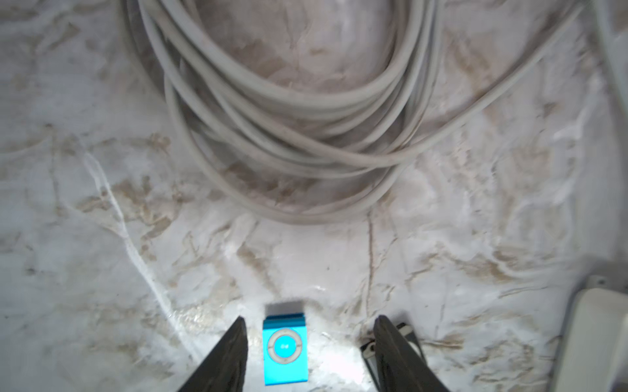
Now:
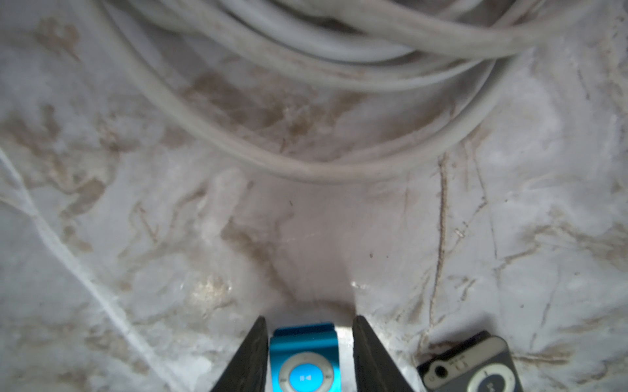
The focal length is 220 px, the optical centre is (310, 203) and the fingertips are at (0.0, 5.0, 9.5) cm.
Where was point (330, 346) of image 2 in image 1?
[301, 326]
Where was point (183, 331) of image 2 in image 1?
[207, 316]
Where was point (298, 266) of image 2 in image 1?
[283, 274]
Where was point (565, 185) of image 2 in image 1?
[443, 229]
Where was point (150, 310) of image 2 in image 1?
[187, 301]
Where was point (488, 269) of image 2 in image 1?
[402, 280]
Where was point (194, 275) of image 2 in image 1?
[217, 278]
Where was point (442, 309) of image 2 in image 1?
[374, 306]
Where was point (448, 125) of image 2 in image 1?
[369, 193]
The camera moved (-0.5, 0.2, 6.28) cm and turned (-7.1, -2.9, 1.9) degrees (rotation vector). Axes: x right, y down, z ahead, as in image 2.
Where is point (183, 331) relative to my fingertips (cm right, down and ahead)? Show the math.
Same point in image 1: (207, 316)
Lens distortion: small
With the camera's turn undone = (207, 316) rotated by (7.1, 2.9, -1.9) degrees = (228, 284)
Parallax in y = 284 − 331 = -47 px
Pixels from centre = 284 − 203 = 81 px
Depth = (focal length × move down − pixels from centre × move ahead) / parallax = (220 × 0.2 − 81 × 6.28) / (-47) = (44 − 508.68) / (-47) = -464.68 / (-47) = 9.9 cm
Right of the camera ≈ -5.7 cm
Down from the camera ≈ 5.4 cm
From the fingertips = (right, down, depth) − fingertips = (-5.7, 5.4, 9.9) − (0.0, 5.0, 9.5) = (-5.7, 0.4, 0.4) cm
If I closed now, would that point be between the fingertips? no
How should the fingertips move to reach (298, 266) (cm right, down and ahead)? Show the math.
Same point in image 1: (283, 274)
Lens distortion: small, but non-square pixels can throw off triangulation
Depth ≈ 9.4 cm
Right of the camera ≈ -0.5 cm
Down from the camera ≈ 2.5 cm
From the fingertips = (right, down, depth) − fingertips = (-0.5, 2.5, 9.4) − (0.0, 5.0, 9.5) = (-0.5, -2.5, -0.1) cm
If I closed now, would that point be between the fingertips? no
